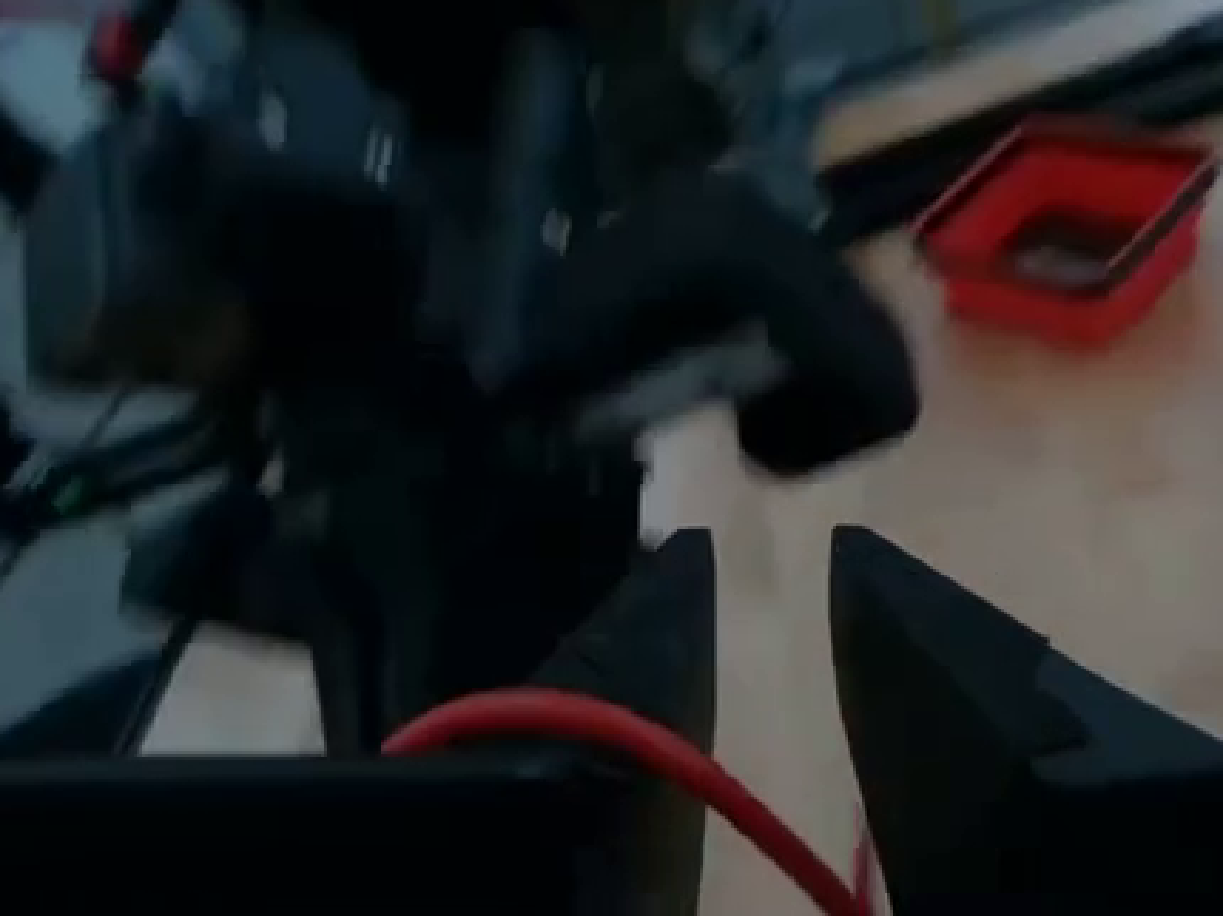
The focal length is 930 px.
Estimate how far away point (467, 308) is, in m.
0.177
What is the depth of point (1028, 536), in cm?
38.6
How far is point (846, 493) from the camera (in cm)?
44.2
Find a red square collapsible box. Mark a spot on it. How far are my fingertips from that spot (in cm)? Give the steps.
Where the fingertips would meet: pixel (773, 566), depth ≈ 10.9 cm
Red square collapsible box: pixel (1059, 234), depth ≈ 50.2 cm
Forward = object depth - fingertip depth = 50.2 - 10.9 = 39.3 cm
Right of the fingertips ≈ 19.4 cm
Down from the fingertips ≈ -11.3 cm
Distance = √(forward² + right² + down²) = √(39.3² + 19.4² + (-11.3)²) = 45.3 cm
